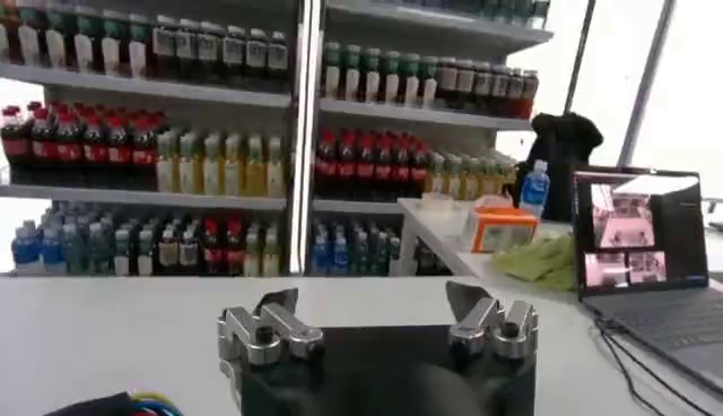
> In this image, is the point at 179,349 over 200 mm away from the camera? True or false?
True.
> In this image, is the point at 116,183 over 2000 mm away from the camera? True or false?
False.
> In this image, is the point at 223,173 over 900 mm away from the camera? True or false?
True.
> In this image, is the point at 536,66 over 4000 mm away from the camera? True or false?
False.
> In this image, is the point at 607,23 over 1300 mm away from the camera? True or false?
True.
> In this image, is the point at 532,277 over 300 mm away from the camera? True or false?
True.
